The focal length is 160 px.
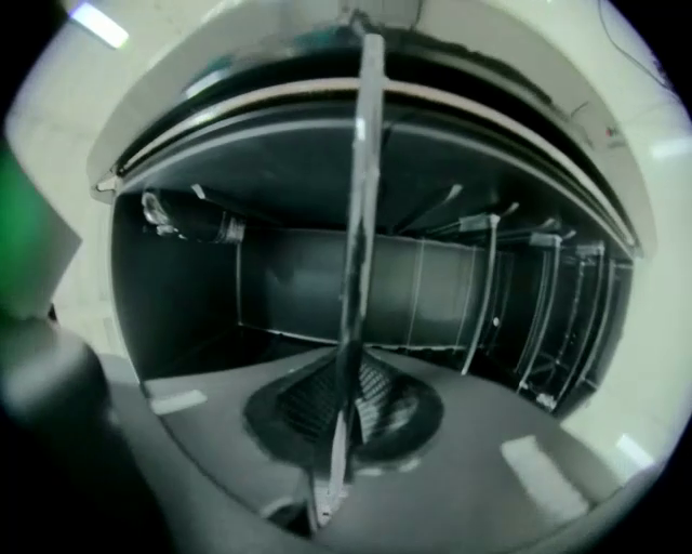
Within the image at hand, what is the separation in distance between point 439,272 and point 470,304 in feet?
0.446

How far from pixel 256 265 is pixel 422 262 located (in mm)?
413

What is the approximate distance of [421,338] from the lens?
387 mm

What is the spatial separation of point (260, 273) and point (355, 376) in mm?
379

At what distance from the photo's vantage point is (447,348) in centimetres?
38.5

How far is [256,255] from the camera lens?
0.383 m

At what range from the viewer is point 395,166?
131 millimetres

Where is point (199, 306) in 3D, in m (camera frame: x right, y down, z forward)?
(-0.325, 0.076, 0.278)

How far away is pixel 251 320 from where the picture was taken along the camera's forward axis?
0.399 metres

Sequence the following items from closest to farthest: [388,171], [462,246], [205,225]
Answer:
[388,171]
[205,225]
[462,246]

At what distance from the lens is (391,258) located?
0.372m

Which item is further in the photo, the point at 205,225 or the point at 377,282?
the point at 377,282

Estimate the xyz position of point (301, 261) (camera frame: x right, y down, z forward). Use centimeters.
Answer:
(-11.3, -2.5, 37.9)

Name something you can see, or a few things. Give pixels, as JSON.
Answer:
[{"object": "shelf", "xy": [362, 194]}]

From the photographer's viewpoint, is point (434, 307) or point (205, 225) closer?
point (205, 225)

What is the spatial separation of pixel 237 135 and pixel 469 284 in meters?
0.509

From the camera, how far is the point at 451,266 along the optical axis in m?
0.367

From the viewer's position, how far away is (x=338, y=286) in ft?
1.242
